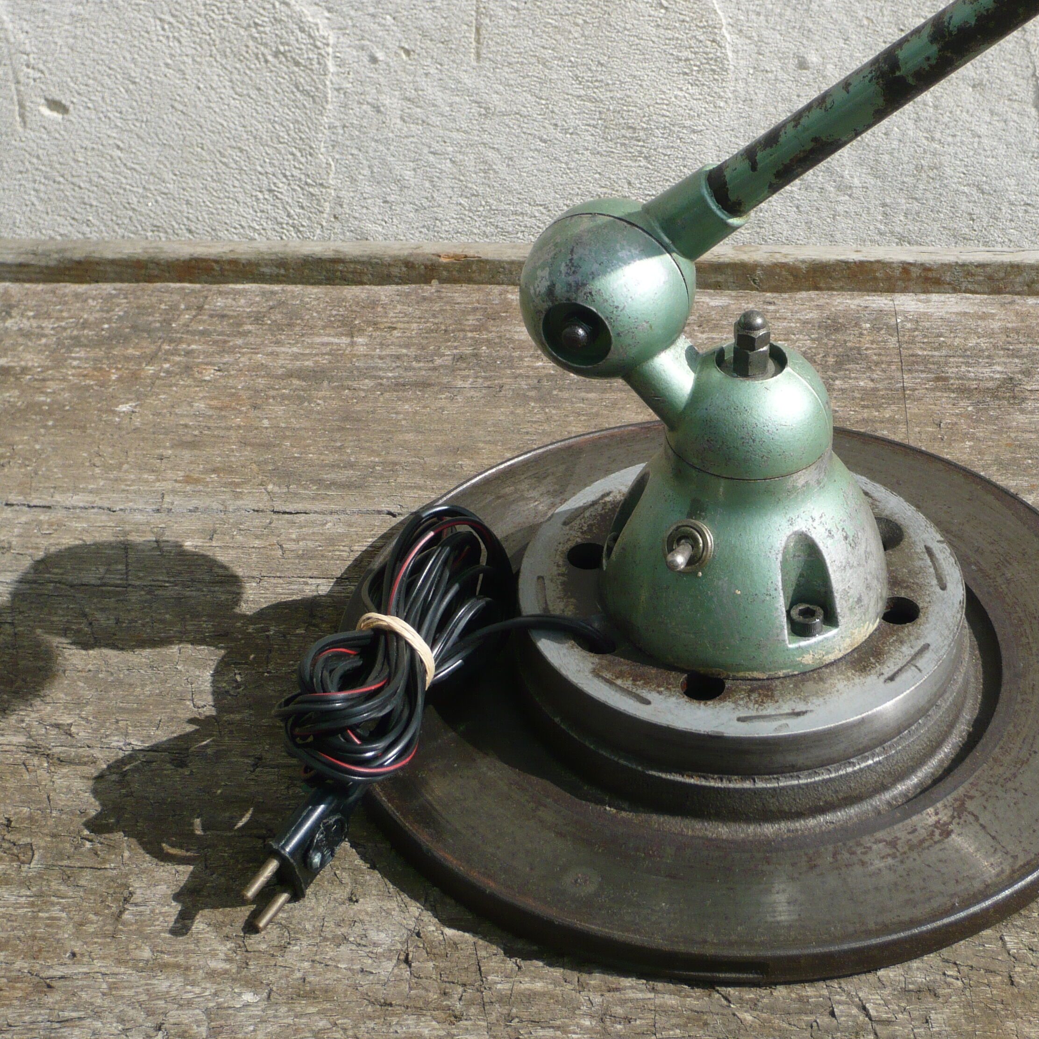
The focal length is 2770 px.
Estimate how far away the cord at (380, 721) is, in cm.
107.9
